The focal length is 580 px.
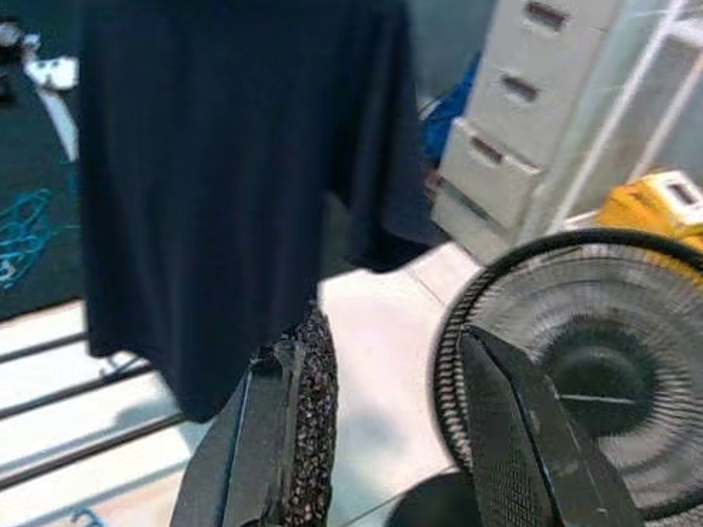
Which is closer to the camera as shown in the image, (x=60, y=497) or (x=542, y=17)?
(x=60, y=497)

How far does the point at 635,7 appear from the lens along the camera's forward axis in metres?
1.02

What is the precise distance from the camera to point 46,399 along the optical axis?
31.02 inches

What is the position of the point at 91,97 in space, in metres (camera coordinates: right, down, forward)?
(-0.240, -0.153, 0.532)

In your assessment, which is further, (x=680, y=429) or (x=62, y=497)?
(x=62, y=497)

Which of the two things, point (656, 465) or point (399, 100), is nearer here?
point (399, 100)

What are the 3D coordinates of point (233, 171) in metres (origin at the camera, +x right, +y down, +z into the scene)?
(-0.099, -0.076, 0.485)

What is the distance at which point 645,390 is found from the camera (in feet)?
1.83

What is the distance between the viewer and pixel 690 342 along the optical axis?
0.55 m

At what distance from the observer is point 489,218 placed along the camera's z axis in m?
1.33

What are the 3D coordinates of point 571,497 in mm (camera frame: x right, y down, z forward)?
(27, 29, 73)

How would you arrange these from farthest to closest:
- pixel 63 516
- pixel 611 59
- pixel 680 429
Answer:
pixel 611 59
pixel 63 516
pixel 680 429

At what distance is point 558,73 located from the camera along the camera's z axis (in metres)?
1.12

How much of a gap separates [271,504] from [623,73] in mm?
1245

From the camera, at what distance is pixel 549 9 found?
1110mm

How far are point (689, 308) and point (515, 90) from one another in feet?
2.53

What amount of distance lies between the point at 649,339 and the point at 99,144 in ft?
1.83

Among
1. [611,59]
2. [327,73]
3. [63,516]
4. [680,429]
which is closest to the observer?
[327,73]

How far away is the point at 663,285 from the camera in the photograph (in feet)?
1.81

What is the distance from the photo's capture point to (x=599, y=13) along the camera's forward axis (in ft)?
3.40

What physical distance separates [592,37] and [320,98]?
0.82 meters

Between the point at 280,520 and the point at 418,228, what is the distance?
37.8 centimetres

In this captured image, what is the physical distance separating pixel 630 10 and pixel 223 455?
45.46 inches
